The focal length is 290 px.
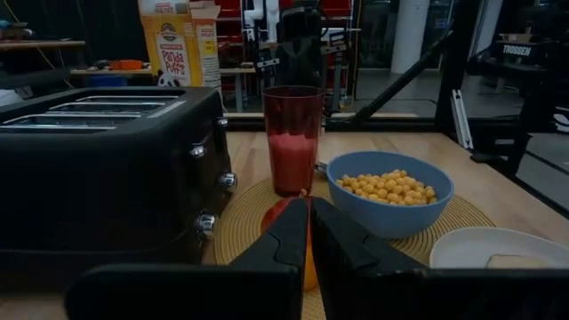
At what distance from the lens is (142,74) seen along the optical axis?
108.97 inches

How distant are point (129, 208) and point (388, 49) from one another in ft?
20.180

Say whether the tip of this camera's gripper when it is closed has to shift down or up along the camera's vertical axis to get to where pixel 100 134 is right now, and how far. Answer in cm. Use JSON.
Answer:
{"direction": "up", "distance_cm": 4.1}

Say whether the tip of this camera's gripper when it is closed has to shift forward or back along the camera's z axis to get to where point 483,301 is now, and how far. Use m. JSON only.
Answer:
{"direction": "back", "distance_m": 0.074}

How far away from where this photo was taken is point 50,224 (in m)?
0.247

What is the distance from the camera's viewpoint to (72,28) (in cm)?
380.9

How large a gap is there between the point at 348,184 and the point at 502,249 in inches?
7.68

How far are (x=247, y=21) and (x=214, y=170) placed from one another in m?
2.549

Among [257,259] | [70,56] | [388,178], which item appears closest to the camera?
[257,259]

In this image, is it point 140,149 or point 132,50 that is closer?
point 140,149

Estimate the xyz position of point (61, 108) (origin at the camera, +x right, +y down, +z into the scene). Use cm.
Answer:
(-28.0, -6.7, 35.5)

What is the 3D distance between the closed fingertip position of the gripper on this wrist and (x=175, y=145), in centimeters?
18.5

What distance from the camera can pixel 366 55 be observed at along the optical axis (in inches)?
221.03

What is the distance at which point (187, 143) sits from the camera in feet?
0.915

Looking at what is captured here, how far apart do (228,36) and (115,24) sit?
1514 mm

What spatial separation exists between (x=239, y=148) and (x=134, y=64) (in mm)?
2805

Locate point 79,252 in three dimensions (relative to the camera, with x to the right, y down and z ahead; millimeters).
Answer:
(-187, 81, 258)

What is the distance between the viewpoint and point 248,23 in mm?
2564

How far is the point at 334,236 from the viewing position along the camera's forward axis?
7.5 cm

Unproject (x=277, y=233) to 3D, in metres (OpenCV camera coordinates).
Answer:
(-0.002, 0.018, 0.075)

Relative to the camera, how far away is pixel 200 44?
0.542m

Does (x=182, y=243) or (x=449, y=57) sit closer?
(x=182, y=243)

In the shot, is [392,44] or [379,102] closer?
[379,102]

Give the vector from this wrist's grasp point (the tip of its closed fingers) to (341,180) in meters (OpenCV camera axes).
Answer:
(0.069, 0.006, 0.303)

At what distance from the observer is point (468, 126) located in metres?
0.666

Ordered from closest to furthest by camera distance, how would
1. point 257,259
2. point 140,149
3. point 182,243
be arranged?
point 257,259 < point 140,149 < point 182,243

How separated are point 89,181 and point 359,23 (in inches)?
179.65
